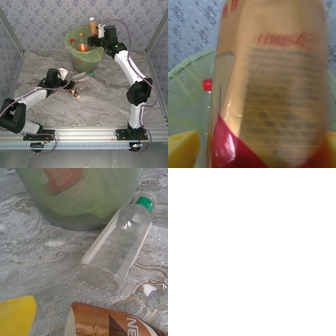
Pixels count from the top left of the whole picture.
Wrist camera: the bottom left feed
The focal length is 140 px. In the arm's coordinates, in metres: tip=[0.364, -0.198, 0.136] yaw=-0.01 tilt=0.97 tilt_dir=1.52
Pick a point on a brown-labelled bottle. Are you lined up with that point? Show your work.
Brown-labelled bottle: pixel (103, 325)
Where the gripper would land if it went straight down: (101, 313)
Gap right in the image ~ 0.003 m
Gap up in the image ~ -0.011 m
Image right, in the arm's axes = (cos(yaw), sin(yaw)) = (cos(-0.01), sin(-0.01)) = (1.000, -0.010)
Image up, in the arm's axes = (-sin(yaw), cos(yaw)) = (0.010, 1.000)
Move = gap right * image right + gap up * image up = 0.003 * (1.000, -0.010) + (-0.011) * (0.010, 1.000) = (0.003, -0.011) m
Target = tip + move = (0.364, -0.198) + (0.003, -0.011) = (0.367, -0.209) m
Distance to move = sqrt(0.003**2 + (-0.011)**2) = 0.011 m
Lined up (within 0.02 m)? 0.011 < 0.02, so yes
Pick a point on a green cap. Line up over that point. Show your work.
Green cap: pixel (145, 203)
Where the gripper would land if it went straight down: (101, 313)
Gap right in the image ~ 0.078 m
Gap up in the image ~ 0.181 m
Image right, in the arm's axes = (cos(yaw), sin(yaw)) = (cos(-0.01), sin(-0.01)) = (1.000, -0.010)
Image up, in the arm's axes = (-sin(yaw), cos(yaw)) = (0.010, 1.000)
Move = gap right * image right + gap up * image up = 0.078 * (1.000, -0.010) + 0.181 * (0.010, 1.000) = (0.080, 0.180) m
Target = tip + move = (0.364, -0.198) + (0.080, 0.180) = (0.444, -0.018) m
Distance to move = sqrt(0.080**2 + 0.180**2) = 0.197 m
Lined up already (within 0.02 m)? 0.197 >= 0.02, so no
